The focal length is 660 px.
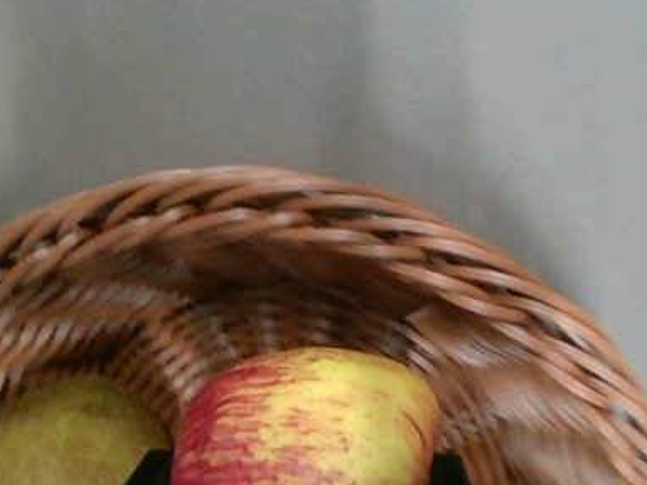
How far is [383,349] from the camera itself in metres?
0.204

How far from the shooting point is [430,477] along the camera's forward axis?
14.7 centimetres

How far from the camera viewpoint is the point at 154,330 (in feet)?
0.666

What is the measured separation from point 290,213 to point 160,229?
0.031 meters

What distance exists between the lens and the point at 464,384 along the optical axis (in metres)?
0.195

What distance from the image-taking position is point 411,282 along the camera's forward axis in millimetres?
153

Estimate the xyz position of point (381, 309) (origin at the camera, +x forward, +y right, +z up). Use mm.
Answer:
(196, 18, -20)

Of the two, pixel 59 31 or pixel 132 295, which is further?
pixel 59 31

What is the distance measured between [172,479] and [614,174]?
6.29 inches

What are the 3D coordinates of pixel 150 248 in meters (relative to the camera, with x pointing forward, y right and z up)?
(0.163, -0.043, -0.002)

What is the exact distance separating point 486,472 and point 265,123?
5.14 inches

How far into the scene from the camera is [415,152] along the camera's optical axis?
0.693 ft

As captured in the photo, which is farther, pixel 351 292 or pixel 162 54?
pixel 162 54

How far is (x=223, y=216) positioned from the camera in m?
0.150

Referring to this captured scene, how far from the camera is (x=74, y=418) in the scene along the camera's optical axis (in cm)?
17.2

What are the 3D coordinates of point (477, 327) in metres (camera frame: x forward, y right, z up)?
(0.167, 0.040, -0.022)

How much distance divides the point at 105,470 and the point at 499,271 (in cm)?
11.3

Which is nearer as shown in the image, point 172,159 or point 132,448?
point 132,448

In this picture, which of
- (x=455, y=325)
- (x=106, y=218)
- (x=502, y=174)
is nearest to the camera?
(x=106, y=218)

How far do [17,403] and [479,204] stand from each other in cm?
15.0

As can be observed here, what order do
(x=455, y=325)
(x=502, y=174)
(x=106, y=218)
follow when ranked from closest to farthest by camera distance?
(x=106, y=218), (x=455, y=325), (x=502, y=174)

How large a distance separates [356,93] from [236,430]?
0.118 meters

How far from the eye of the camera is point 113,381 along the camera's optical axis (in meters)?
0.201
